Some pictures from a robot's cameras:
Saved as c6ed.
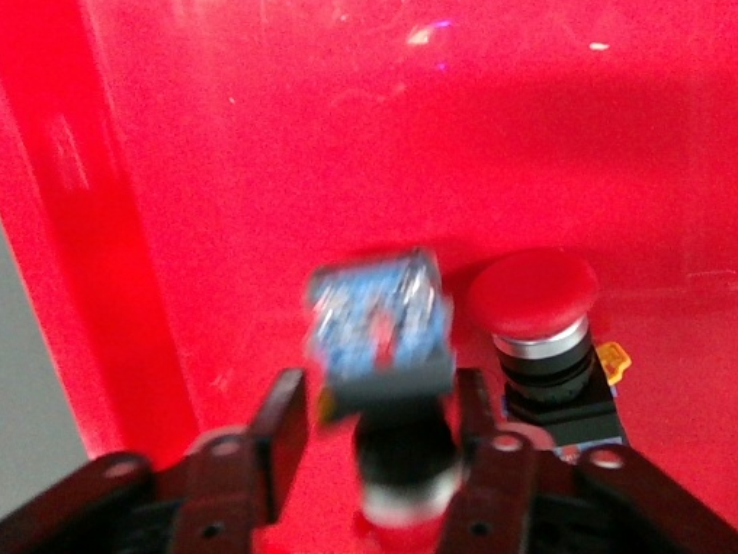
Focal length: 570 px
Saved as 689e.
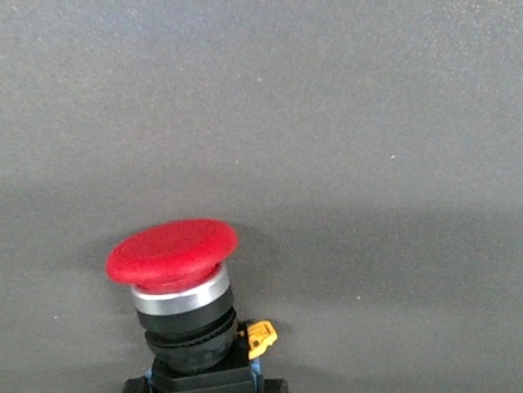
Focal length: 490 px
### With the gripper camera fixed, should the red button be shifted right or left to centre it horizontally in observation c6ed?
Left

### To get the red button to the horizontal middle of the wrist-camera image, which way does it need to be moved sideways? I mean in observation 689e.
Right

